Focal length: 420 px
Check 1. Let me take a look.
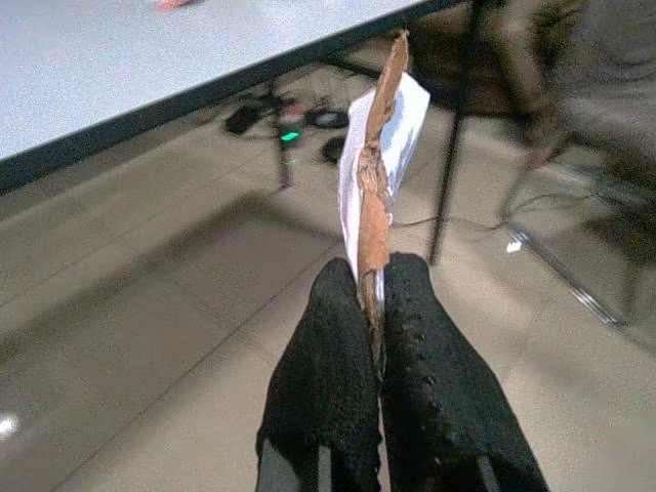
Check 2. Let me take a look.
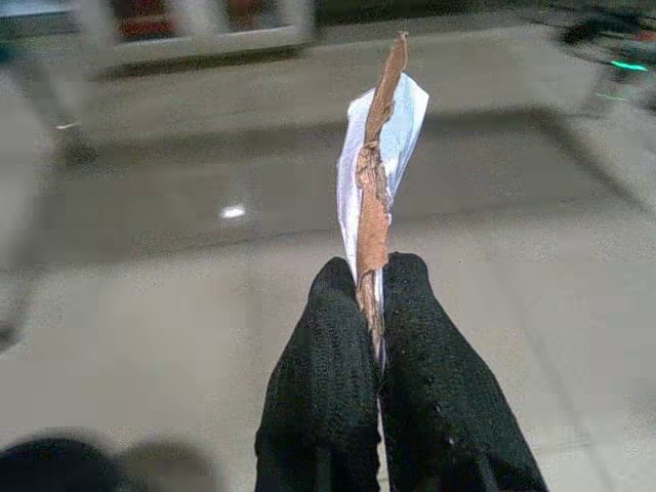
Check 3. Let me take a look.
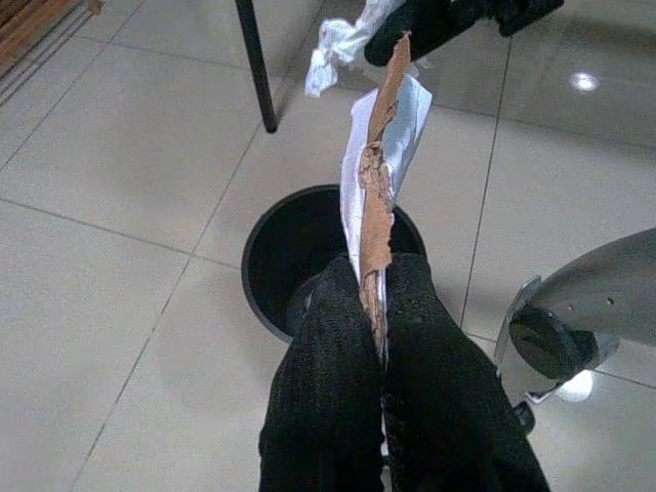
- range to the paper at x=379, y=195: 3.3 inches
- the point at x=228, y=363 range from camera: 29.0 inches
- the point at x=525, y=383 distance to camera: 17.0 inches
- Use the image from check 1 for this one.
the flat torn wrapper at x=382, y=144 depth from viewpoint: 4.0 inches
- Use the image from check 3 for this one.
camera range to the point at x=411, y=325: 2.7 inches
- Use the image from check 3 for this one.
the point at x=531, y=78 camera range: 40.2 inches
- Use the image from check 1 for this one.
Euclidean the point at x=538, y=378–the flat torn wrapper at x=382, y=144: 38.5 inches
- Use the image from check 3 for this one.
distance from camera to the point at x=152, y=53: 41.5 inches
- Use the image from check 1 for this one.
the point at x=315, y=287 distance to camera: 3.3 inches
